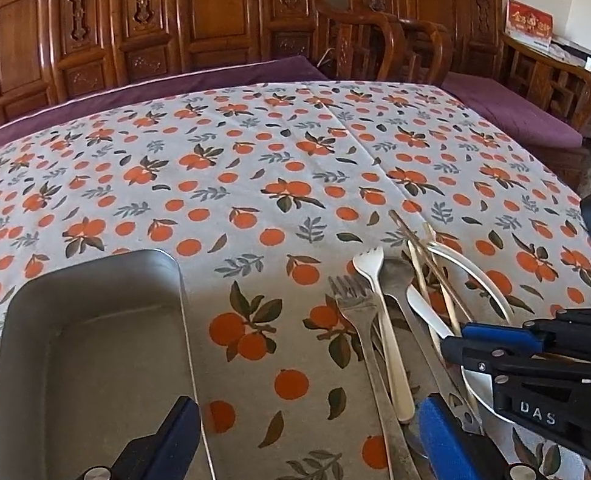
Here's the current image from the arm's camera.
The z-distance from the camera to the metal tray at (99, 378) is 0.209 m.
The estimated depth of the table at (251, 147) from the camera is 0.444 m.
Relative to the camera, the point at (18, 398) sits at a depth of 0.163 m.
